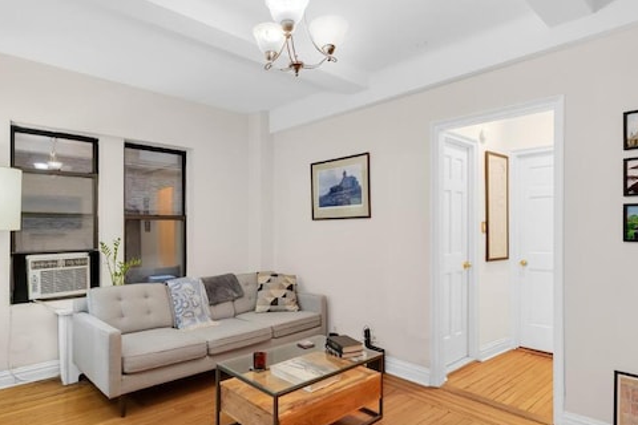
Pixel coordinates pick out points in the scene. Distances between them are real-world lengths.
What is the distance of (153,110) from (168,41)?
1.20 metres

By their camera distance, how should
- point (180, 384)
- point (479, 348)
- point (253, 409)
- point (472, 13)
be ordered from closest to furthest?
point (253, 409)
point (472, 13)
point (180, 384)
point (479, 348)

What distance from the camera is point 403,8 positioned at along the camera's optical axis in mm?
2652

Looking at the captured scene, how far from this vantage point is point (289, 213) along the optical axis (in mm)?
4615

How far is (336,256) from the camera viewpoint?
4.10 meters

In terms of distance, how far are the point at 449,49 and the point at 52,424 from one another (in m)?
3.89

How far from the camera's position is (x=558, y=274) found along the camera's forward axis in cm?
269

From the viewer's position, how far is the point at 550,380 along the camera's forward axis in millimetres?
3521

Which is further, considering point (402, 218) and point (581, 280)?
point (402, 218)

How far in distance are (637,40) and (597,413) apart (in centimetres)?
221

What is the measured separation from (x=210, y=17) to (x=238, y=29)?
8.4 inches

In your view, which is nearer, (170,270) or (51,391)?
(51,391)

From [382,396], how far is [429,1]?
8.53 ft

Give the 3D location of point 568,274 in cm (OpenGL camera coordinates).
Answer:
(157, -40, -266)

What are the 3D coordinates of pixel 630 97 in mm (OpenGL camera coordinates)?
(1777, 653, -2476)

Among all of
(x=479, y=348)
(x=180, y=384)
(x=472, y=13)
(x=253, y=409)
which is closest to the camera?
(x=253, y=409)

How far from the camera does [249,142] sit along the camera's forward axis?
485 centimetres

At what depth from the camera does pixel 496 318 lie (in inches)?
168

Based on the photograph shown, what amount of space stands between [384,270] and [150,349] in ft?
6.80

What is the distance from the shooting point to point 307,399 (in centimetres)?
235

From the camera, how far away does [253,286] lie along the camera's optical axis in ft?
13.9

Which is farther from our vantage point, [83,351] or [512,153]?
[512,153]

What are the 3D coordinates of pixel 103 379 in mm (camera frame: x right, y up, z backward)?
(-1493, -1153, -2636)
